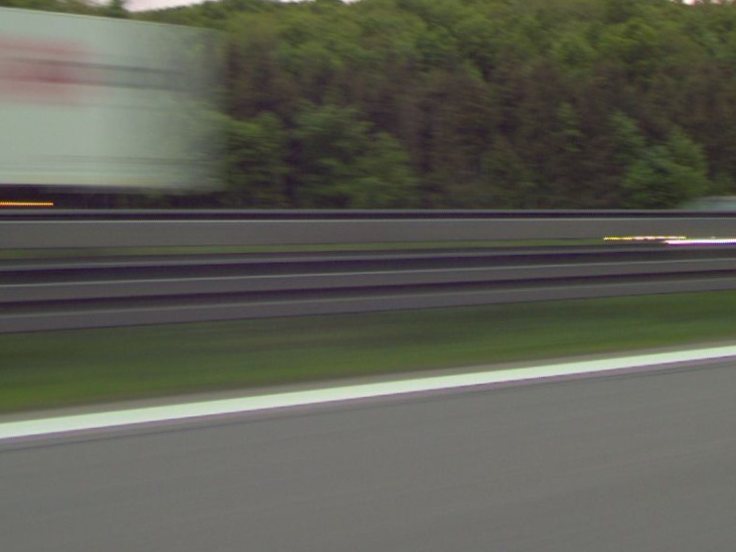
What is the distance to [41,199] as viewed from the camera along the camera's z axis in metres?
15.4

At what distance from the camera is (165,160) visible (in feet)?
52.1

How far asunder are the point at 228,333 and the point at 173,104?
811 centimetres

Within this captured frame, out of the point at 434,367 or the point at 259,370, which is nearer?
the point at 259,370

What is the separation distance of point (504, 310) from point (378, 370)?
2140 millimetres

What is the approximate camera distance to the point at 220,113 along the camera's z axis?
1632 cm

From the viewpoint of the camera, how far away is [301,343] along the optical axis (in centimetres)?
837

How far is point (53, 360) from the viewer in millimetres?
6564

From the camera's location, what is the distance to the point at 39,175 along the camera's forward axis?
14.8 metres

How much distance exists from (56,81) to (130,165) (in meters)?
1.74

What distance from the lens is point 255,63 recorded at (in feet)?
54.9

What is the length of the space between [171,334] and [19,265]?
61.0 inches

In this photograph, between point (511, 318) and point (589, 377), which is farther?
point (511, 318)

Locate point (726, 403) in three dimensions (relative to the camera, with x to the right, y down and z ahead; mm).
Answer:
(2475, 835, 7010)

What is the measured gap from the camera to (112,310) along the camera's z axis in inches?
268

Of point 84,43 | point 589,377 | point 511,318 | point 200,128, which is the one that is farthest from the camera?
point 200,128

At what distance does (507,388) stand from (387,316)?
1.54 meters

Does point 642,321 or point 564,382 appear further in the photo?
point 642,321

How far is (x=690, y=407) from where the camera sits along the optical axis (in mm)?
6822

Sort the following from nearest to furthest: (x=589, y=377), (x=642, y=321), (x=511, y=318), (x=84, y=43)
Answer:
(x=589, y=377) → (x=511, y=318) → (x=642, y=321) → (x=84, y=43)

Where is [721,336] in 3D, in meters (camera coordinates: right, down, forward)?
(3.44, 0.54, 9.82)

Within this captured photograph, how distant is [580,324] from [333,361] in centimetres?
297

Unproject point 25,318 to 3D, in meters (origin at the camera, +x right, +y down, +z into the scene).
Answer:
(-2.31, 0.27, 6.52)
